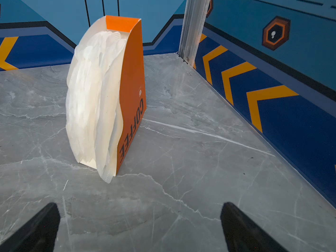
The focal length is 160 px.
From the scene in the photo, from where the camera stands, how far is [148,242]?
0.156 meters

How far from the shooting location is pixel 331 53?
0.782 ft

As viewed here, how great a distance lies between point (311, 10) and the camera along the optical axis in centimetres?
24.6

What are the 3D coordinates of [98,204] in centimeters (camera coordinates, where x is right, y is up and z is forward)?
(-7.6, -8.0, 16.7)

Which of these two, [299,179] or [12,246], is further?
[299,179]

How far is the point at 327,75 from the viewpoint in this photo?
247 mm

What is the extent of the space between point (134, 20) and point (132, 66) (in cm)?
5.1

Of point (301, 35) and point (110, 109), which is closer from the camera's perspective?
point (110, 109)

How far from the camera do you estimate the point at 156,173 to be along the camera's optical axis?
0.663 feet

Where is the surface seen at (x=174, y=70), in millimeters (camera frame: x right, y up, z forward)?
(12, 125, 384)

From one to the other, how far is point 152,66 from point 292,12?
9.94 inches

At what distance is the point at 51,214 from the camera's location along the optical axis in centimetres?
8.0

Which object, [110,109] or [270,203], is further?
[270,203]

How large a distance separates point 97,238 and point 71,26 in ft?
1.322

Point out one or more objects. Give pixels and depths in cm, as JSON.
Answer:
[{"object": "orange holder", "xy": [132, 92], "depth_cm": 19.0}]

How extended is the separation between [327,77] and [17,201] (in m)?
0.407

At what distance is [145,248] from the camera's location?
0.498 ft

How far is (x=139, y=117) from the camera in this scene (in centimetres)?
24.0
